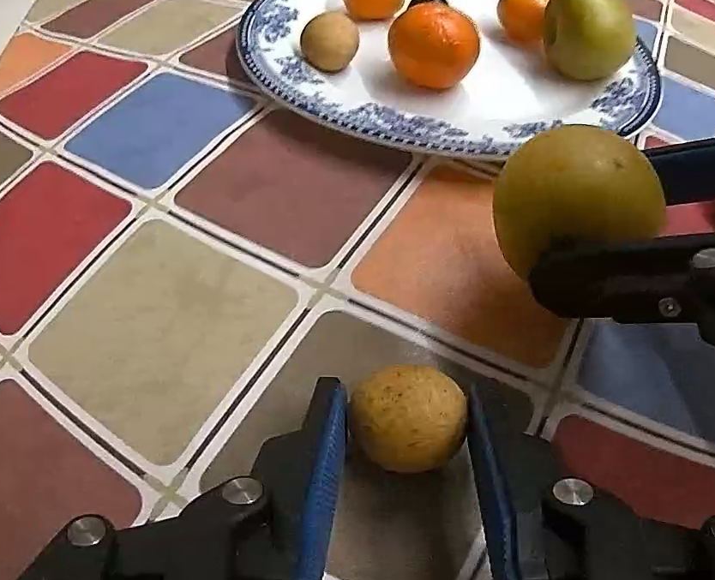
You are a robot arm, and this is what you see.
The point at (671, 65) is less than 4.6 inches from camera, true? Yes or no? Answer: no
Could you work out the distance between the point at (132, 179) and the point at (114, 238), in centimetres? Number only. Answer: 3.0
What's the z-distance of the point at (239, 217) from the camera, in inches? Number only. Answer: 7.1
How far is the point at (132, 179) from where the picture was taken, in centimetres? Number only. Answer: 19.1
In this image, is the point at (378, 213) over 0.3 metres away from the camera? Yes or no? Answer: no
